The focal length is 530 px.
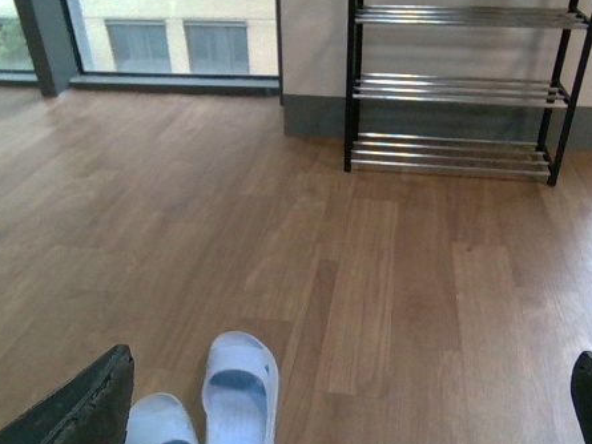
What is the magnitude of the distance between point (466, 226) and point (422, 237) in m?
0.11

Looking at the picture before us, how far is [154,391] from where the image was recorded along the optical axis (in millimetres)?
745

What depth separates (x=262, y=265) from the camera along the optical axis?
100.3 centimetres

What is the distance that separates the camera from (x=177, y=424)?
65.2 cm

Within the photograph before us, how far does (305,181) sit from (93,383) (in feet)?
4.03

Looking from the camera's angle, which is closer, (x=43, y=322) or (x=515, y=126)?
(x=43, y=322)

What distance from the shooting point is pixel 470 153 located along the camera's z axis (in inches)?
55.67

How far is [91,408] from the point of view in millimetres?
81

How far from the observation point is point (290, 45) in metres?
1.41

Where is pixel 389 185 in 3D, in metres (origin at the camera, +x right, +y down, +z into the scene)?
(0.225, -0.088, 1.279)

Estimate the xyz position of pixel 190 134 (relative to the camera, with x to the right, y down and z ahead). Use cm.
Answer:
(-31.2, -25.9, 160.2)

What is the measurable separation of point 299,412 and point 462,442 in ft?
0.70

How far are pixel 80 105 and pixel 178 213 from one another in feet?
3.02

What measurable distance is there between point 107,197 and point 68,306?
40.7 cm

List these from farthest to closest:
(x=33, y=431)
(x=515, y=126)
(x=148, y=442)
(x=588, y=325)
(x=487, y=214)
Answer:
(x=515, y=126) > (x=487, y=214) > (x=588, y=325) > (x=148, y=442) > (x=33, y=431)

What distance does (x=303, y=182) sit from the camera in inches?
51.08

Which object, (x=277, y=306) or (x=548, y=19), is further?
(x=548, y=19)

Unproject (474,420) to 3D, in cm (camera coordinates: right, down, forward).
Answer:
(23.7, 26.4, 68.3)

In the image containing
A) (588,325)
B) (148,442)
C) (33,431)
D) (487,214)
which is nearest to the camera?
(33,431)

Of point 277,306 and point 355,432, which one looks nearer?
point 355,432

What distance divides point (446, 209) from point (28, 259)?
2.859 feet

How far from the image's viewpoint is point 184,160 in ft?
4.71

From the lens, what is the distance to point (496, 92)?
1369 mm
